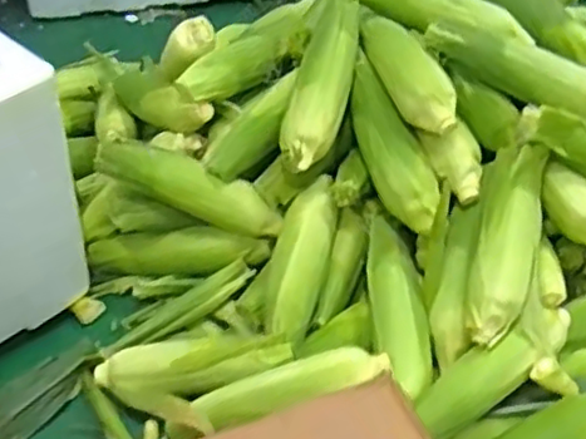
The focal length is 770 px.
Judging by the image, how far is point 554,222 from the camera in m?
0.806

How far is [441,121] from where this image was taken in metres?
0.798

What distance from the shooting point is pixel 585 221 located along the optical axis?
2.585 feet

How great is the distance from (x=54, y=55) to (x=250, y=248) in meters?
0.736

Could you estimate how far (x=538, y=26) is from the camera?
0.890 m

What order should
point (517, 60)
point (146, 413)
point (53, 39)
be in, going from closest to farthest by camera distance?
point (146, 413) < point (517, 60) < point (53, 39)

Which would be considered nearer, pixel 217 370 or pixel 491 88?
pixel 217 370

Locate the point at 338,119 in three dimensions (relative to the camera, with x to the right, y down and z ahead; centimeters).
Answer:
(4.9, -10.9, 84.5)

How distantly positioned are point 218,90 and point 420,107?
0.779ft

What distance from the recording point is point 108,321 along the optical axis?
2.926ft

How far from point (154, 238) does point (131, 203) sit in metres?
0.060

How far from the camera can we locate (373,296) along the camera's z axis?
0.806m

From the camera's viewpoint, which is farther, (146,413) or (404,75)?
(404,75)

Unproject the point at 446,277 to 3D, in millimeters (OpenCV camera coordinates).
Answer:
(159, 61, 800)

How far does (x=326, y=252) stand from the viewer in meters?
0.857

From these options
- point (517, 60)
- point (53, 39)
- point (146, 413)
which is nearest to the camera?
point (146, 413)

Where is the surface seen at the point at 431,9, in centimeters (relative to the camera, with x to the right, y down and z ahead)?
(16.5, -25.2, 92.3)

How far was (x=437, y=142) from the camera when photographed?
830 mm

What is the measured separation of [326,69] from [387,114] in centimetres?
8.6

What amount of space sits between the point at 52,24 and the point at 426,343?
0.979 m

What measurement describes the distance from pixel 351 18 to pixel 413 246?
0.892ft

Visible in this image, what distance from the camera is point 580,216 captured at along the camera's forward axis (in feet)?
2.598

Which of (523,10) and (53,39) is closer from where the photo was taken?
(523,10)
